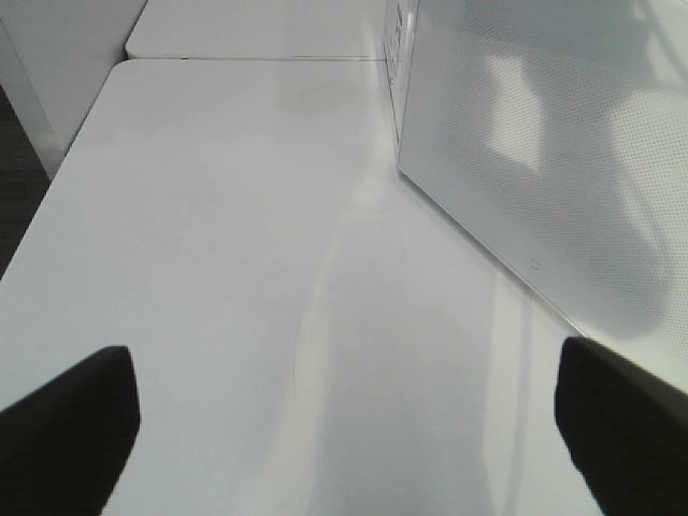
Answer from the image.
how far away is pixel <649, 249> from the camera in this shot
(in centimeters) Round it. Roughly 34 cm.
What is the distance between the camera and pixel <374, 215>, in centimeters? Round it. Roughly 52 cm.
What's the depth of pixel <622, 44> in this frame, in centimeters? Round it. Roughly 31 cm.
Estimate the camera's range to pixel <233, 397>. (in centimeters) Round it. Roughly 39 cm.
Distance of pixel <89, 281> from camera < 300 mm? No.
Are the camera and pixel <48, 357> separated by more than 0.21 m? Yes.
